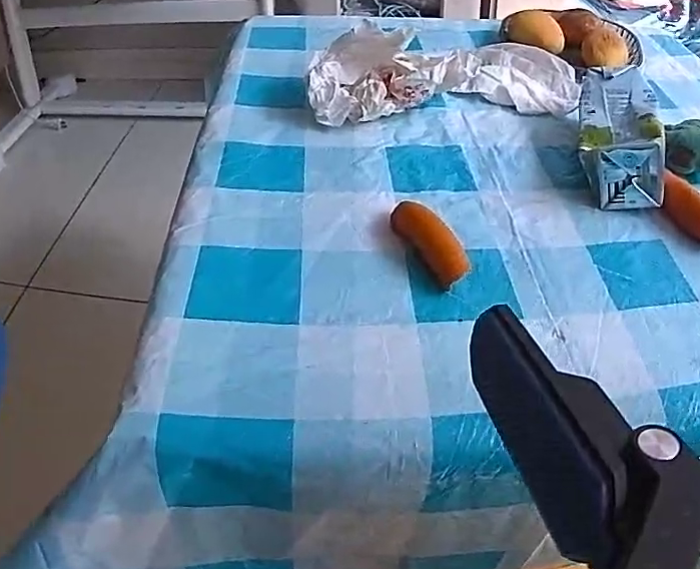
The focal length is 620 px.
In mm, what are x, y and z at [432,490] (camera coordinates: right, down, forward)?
(36, 87, 249)

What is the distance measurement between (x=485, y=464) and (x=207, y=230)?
197 millimetres

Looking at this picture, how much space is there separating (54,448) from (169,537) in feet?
1.68

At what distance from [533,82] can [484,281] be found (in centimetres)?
23.4

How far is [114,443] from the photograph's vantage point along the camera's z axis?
0.784ft

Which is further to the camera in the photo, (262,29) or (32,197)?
(32,197)

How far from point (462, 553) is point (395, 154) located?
0.26 m

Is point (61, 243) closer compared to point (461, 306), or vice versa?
point (461, 306)

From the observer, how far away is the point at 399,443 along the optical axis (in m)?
0.24

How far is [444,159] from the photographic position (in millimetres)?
409

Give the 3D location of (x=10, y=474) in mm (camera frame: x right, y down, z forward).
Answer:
(-395, 255, 653)

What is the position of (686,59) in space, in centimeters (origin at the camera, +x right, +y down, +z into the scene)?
(36.5, -20.8, 55.0)

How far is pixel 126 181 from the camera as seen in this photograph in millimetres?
1117

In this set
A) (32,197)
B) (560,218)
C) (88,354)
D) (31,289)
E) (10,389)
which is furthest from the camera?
(32,197)

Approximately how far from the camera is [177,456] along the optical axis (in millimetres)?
239

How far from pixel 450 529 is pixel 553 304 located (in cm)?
12.1

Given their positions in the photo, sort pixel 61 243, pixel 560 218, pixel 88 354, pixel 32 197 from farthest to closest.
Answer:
pixel 32 197 → pixel 61 243 → pixel 88 354 → pixel 560 218

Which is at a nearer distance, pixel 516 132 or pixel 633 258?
pixel 633 258

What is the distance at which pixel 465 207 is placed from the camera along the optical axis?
367mm

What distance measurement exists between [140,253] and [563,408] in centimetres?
96.0

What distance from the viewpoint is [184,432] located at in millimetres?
242

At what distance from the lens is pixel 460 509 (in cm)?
26.0

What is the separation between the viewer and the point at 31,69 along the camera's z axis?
1.22 m
